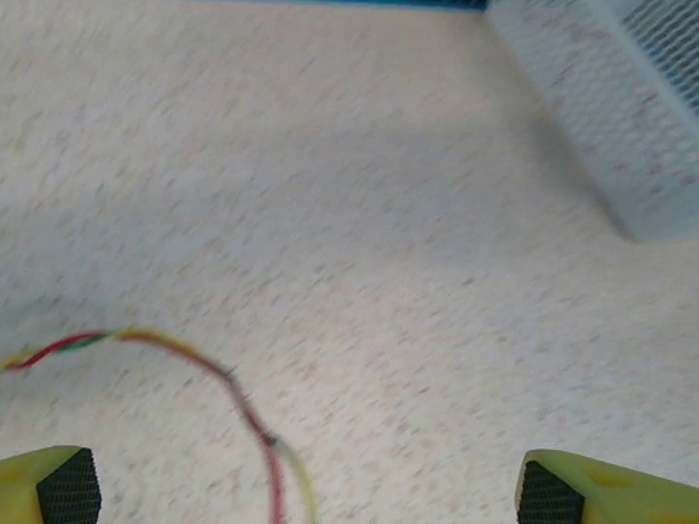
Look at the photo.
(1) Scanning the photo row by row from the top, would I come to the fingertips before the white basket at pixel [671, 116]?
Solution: no
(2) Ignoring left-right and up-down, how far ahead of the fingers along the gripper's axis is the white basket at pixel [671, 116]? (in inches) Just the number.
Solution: 12.7
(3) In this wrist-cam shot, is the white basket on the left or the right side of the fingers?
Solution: right
